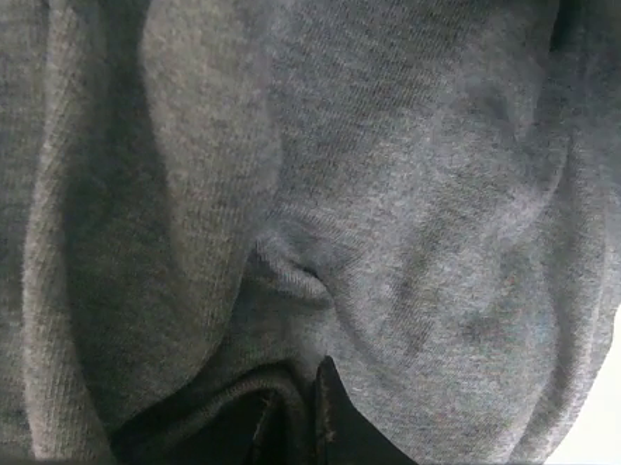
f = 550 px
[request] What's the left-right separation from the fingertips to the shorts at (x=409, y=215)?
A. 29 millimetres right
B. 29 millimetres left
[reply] A
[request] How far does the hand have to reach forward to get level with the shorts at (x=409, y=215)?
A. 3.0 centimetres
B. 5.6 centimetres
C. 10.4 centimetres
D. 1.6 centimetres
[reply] A
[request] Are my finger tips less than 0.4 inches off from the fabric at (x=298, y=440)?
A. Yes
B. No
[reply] B
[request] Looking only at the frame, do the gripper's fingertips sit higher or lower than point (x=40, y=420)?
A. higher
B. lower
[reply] A
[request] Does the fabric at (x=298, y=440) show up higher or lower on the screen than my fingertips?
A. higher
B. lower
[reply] B
